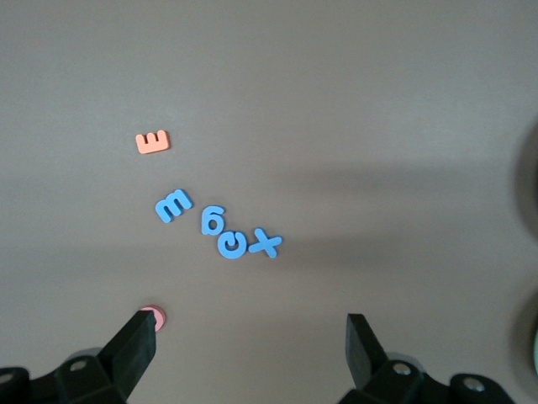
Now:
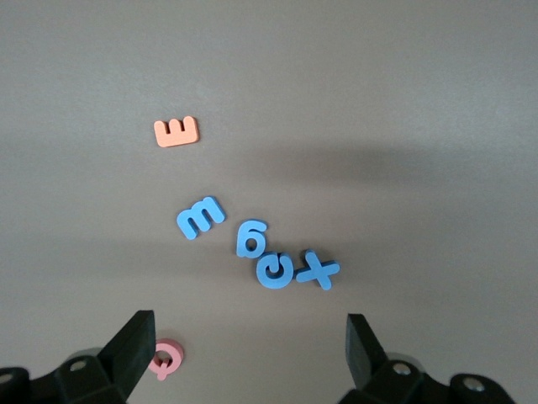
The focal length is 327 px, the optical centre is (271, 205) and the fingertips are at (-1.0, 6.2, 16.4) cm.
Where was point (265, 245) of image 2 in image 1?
[223, 224]
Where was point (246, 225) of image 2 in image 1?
[208, 210]
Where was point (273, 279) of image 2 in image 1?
[231, 251]
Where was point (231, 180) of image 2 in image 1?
[197, 176]
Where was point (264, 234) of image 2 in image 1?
[222, 216]
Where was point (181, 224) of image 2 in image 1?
[158, 211]
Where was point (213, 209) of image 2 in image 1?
[182, 198]
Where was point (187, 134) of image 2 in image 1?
[160, 143]
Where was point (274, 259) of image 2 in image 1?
[231, 235]
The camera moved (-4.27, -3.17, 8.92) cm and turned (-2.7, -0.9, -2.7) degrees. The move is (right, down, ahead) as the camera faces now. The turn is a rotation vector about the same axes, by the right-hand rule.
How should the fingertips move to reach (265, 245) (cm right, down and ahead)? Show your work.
Match in image 1: (223, 224)
Lens distortion: small
Corrected for the turn = (223, 224) rotated by (2.7, 0.9, 2.7) degrees = (228, 206)
Parallax in y = 206 - 245 = -39 px
Pixels from centre = 206 - 205 = 1 px
Depth = (focal length × move down - pixels from centre × move ahead) / parallax = (327 × (-3.17) - 1 × 8.92) / (-39) = (-1036.59 - 8.92) / (-39) = -1045.51 / (-39) = 26.8 cm
Right of the camera = (x - centre x) × depth / focal length = (265 - 271) × 26.8 / 327 = -0.5 cm
Down from the camera = (y - centre y) × depth / focal length = (245 - 205) × 26.8 / 327 = 3.3 cm
From the fingertips = (right, down, depth) - fingertips = (-0.5, 3.3, 26.8) - (-1.0, 6.2, 16.4) = (0.5, -2.9, 10.4) cm
Between the fingers? no
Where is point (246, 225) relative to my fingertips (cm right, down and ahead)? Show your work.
Match in image 1: (208, 210)
Lens distortion: small
Corrected for the turn = (208, 210) rotated by (2.7, 0.9, 2.7) degrees = (213, 192)
Parallax in x = 213 - 246 = -33 px
Pixels from centre = 213 - 271 = -58 px
Depth = (focal length × move right - pixels from centre × move ahead) / parallax = (327 × (-4.27) - (-58) × 8.92) / (-33) = (-1396.29 - (-517.36)) / (-33) = -878.93 / (-33) = 26.6 cm
Right of the camera = (x - centre x) × depth / focal length = (246 - 271) × 26.6 / 327 = -2.0 cm
Down from the camera = (y - centre y) × depth / focal length = (225 - 205) × 26.6 / 327 = 1.6 cm
From the fingertips = (right, down, depth) - fingertips = (-2.0, 1.6, 26.6) - (-1.0, 6.2, 16.4) = (-1.0, -4.6, 10.2) cm
Between the fingers? no
